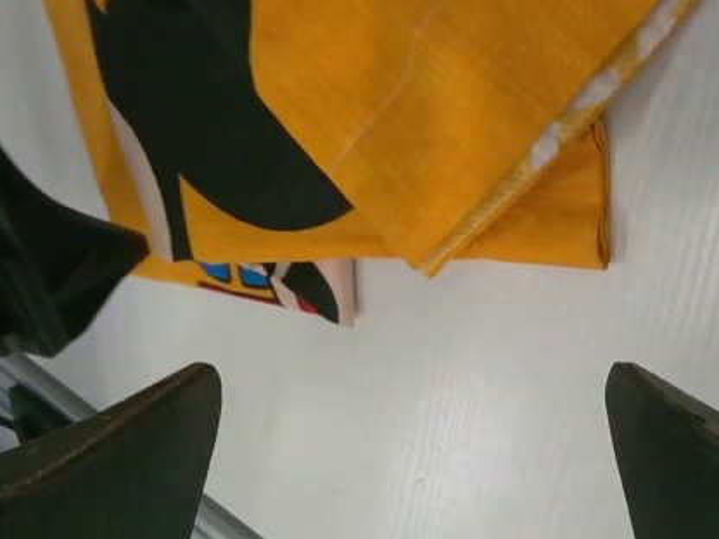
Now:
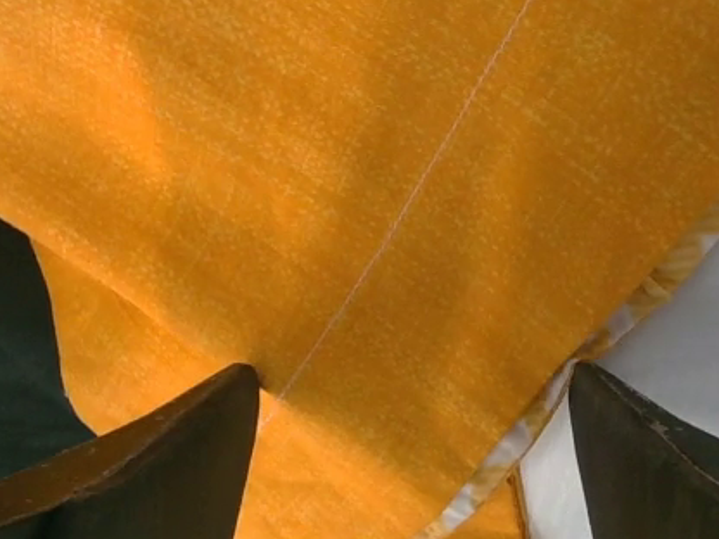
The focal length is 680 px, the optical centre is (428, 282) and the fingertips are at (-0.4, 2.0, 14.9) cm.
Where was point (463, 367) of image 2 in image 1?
[568, 12]
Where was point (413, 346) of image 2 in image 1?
out of view
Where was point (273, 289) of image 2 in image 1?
out of view
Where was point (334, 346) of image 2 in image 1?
out of view
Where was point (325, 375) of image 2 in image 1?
[456, 12]
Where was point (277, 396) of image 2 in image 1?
[416, 28]
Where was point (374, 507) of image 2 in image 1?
[477, 146]
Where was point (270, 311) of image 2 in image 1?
out of view
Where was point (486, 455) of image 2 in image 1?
[577, 92]
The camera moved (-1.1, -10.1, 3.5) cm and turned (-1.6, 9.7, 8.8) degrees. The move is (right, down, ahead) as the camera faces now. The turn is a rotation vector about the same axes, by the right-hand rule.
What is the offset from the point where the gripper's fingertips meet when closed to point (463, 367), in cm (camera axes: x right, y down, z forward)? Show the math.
Match in image 1: (568, 12)
Lens distortion: small
Without the rotation = (568, 12) rotated by (1.6, -9.7, -8.8) degrees = (408, -15)
Shift in y = -15 - 367 = -382 px
Pixels from centre = -15 - 282 = -297 px
Depth = (focal length × move down - pixels from centre × move ahead) / shift = (680 × (-10.1) - (-297) × 3.5) / (-382) = (-6868 - (-1039.5)) / (-382) = -5828.5 / (-382) = 15.3 cm
Right of the camera = (x - centre x) × depth / focal length = (463 - 428) × 15.3 / 680 = 0.8 cm
Down from the camera = (y - centre y) × depth / focal length = (367 - 282) × 15.3 / 680 = 1.9 cm
Offset = (right, down, depth) - fingertips = (0.8, 1.9, 15.3) - (-0.4, 2.0, 14.9) = (1.2, -0.1, 0.4) cm
If I closed now, would that point be between the fingertips? yes
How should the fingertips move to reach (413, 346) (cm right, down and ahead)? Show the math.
Match in image 1: out of view, so can't triangulate
Estimated depth ≈ 15.2 cm
Right of the camera = (x - centre x) × depth / focal length = (413 - 428) × 15.2 / 680 = -0.3 cm
Down from the camera = (y - centre y) × depth / focal length = (346 - 282) × 15.2 / 680 = 1.4 cm
Offset = (right, down, depth) - fingertips = (-0.3, 1.4, 15.2) - (-0.4, 2.0, 14.9) = (0.1, -0.6, 0.3) cm
If I closed now, would that point be between the fingertips? maybe
